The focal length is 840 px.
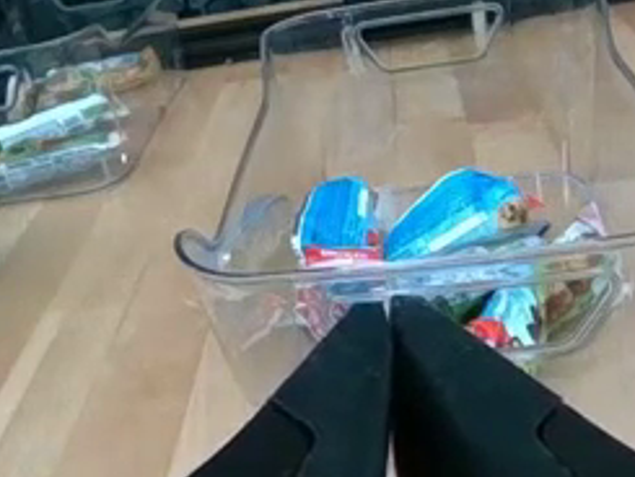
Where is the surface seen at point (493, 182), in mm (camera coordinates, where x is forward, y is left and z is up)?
(413, -87, 28)

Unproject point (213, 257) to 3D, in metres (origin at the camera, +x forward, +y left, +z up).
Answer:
(0.259, 0.032, -0.006)

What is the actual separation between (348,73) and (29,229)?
0.739ft

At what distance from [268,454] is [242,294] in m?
0.174

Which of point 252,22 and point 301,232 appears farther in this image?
point 252,22

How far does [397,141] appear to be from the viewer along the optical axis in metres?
0.549

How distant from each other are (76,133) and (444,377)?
1.740ft

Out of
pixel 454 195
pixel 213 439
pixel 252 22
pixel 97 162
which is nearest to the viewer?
pixel 213 439

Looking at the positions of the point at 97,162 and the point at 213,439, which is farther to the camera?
the point at 97,162

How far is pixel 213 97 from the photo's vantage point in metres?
0.692

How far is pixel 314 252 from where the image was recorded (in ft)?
1.147

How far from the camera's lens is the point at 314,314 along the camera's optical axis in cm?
23.7

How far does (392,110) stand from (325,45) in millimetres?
85

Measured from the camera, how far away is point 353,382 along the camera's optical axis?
0.261 ft

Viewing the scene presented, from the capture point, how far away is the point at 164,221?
509 millimetres

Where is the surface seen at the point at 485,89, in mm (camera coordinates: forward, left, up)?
(543, -110, 98)

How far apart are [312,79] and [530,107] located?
168 millimetres

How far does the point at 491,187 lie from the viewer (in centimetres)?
40.9

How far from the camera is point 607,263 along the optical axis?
22.9 centimetres

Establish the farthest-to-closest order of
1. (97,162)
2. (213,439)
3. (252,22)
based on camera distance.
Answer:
1. (252,22)
2. (97,162)
3. (213,439)

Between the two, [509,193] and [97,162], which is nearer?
[509,193]

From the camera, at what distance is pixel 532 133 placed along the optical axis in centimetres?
52.3
